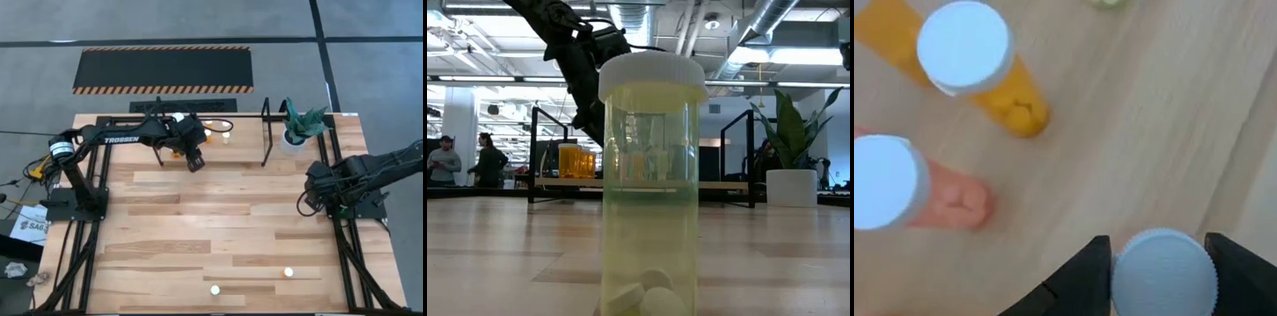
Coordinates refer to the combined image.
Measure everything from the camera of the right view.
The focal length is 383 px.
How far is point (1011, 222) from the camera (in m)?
0.16
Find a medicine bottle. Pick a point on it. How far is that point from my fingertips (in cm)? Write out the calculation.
Where the fingertips would meet: pixel (1155, 253), depth ≈ 11.0 cm
Medicine bottle: pixel (1164, 286), depth ≈ 9.0 cm
Ahead = object depth - fingertip depth = 9.0 - 11.0 = -2.0 cm
Right of the fingertips ≈ 0.0 cm
Down from the fingertips ≈ 0.4 cm
Total distance = √(ahead² + right² + down²) = √((-2.0)² + 0.0² + 0.4²) = 2.0 cm
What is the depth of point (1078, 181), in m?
0.16
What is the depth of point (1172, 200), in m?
0.16
